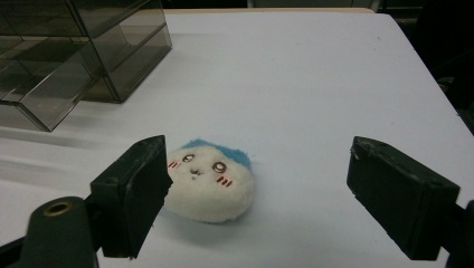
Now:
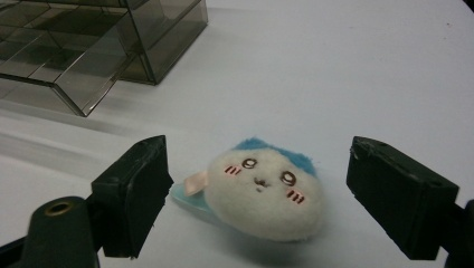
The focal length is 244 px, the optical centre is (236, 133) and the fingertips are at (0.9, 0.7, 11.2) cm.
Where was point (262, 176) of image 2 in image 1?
[197, 166]
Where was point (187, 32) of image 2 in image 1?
[151, 56]
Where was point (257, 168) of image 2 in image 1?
[194, 160]
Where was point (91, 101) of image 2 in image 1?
[56, 117]
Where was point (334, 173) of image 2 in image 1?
[271, 166]
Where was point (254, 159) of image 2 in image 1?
[192, 154]
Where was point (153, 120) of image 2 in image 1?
[117, 133]
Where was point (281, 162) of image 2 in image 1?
[214, 155]
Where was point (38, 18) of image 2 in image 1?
[11, 50]
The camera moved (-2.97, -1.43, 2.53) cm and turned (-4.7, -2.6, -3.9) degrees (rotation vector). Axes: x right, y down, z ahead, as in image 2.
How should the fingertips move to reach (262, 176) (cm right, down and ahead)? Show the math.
Same point in image 1: (197, 166)
Lens distortion: small
With the camera's turn undone = (197, 166) rotated by (4.7, 2.6, 3.9) degrees = (207, 143)
Parallax in x = 207 - 262 = -55 px
Pixels from centre = 207 - 236 = -29 px
Depth = (focal length * move right - pixels from centre * move ahead) / parallax = (244 * (-2.97) - (-29) * 2.53) / (-55) = (-724.68 - (-73.37)) / (-55) = -651.31 / (-55) = 11.8 cm
Right of the camera = (x - centre x) * depth / focal length = (262 - 236) * 11.8 / 244 = 1.3 cm
Down from the camera = (y - centre y) * depth / focal length = (176 - 133) * 11.8 / 244 = 2.1 cm
From the fingertips = (right, down, depth) - fingertips = (1.3, 2.1, 11.8) - (0.9, 0.7, 11.2) = (0.4, 1.4, 0.6) cm
Between the fingers? maybe
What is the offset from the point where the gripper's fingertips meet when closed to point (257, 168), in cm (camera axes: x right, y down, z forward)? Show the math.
Same point in image 1: (194, 160)
Lens distortion: small
With the camera's turn undone = (194, 160) rotated by (4.7, 2.6, 3.9) degrees = (204, 137)
Parallax in x = 204 - 257 = -53 px
Pixels from centre = 204 - 236 = -32 px
Depth = (focal length * move right - pixels from centre * move ahead) / parallax = (244 * (-2.97) - (-32) * 2.53) / (-53) = (-724.68 - (-80.96)) / (-53) = -643.72 / (-53) = 12.1 cm
Right of the camera = (x - centre x) * depth / focal length = (257 - 236) * 12.1 / 244 = 1.0 cm
Down from the camera = (y - centre y) * depth / focal length = (168 - 133) * 12.1 / 244 = 1.7 cm
From the fingertips = (right, down, depth) - fingertips = (1.0, 1.7, 12.1) - (0.9, 0.7, 11.2) = (0.1, 1.0, 0.9) cm
Between the fingers? maybe
